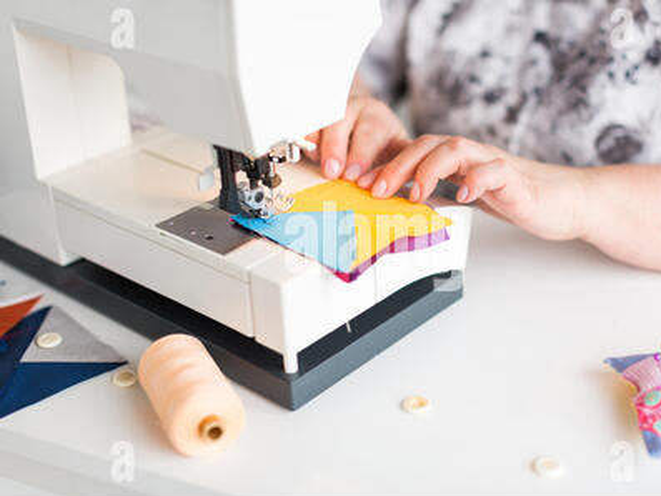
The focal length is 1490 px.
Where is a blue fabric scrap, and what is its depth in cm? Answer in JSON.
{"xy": [312, 235], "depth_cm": 97.4}
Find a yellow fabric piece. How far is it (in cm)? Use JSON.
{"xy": [372, 215], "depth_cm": 99.6}
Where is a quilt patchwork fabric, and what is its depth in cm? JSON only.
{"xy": [350, 227], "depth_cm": 98.1}
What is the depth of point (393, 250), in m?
0.979
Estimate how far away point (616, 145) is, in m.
1.230
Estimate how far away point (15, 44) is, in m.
1.028
